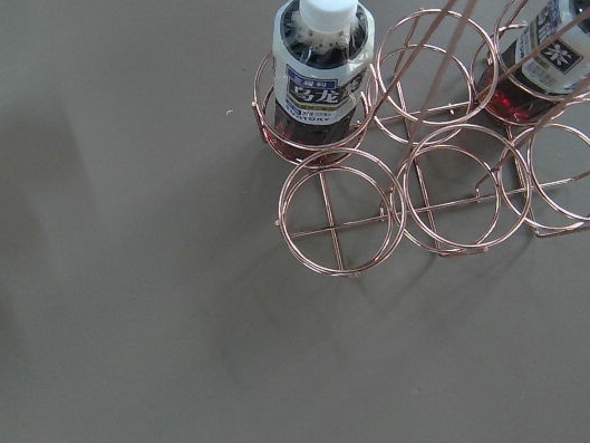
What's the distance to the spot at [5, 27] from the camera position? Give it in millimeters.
489 millimeters
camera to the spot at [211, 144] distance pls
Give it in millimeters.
471 millimeters
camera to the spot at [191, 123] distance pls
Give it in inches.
18.7 inches
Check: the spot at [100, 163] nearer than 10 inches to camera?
nope
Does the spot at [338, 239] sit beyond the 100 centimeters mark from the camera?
nope
